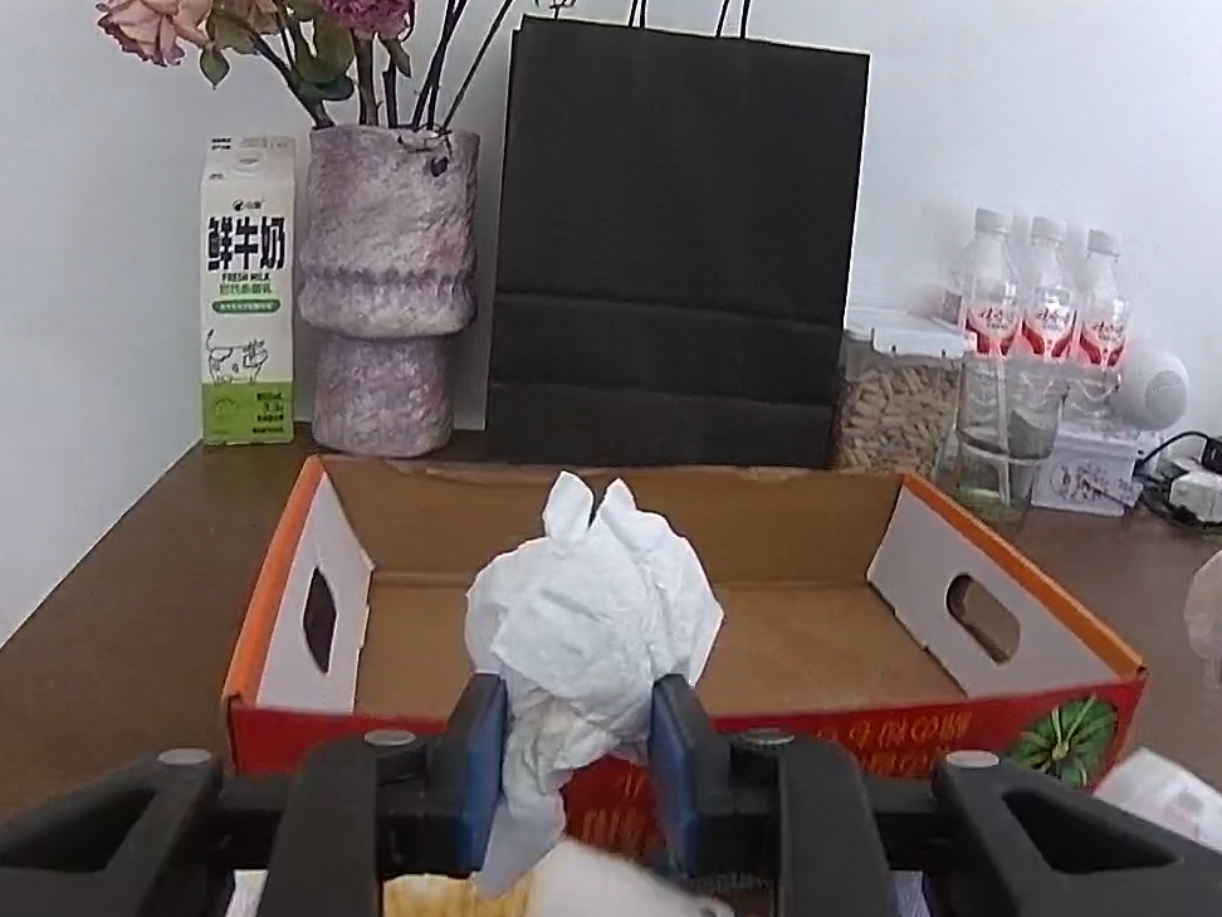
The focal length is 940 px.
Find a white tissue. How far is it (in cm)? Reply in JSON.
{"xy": [599, 608], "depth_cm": 14.9}
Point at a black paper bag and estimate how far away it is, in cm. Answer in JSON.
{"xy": [675, 215], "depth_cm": 65.4}
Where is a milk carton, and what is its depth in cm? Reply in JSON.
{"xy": [249, 176], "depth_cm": 64.4}
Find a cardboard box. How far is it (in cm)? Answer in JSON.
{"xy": [885, 624], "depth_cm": 49.8}
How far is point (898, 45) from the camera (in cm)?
71.7
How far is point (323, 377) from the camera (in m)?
0.69
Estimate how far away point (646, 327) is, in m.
0.67
